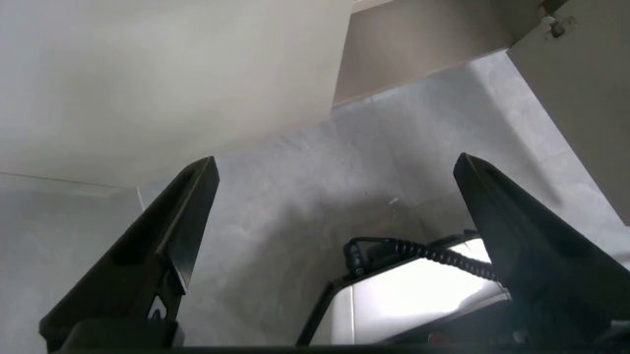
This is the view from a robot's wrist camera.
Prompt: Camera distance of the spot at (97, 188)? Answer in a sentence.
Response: The distance from the camera to the spot at (97, 188) is 21.6 inches.

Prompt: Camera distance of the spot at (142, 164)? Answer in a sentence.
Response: The distance from the camera to the spot at (142, 164) is 21.1 inches.

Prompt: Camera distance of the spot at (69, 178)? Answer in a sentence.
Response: The distance from the camera to the spot at (69, 178) is 18.4 inches.

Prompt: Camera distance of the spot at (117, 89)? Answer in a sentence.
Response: The distance from the camera to the spot at (117, 89) is 11.8 inches.

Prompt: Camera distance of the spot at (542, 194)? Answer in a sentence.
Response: The distance from the camera to the spot at (542, 194) is 28.2 inches.

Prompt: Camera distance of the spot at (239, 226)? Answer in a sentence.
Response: The distance from the camera to the spot at (239, 226) is 27.4 inches.

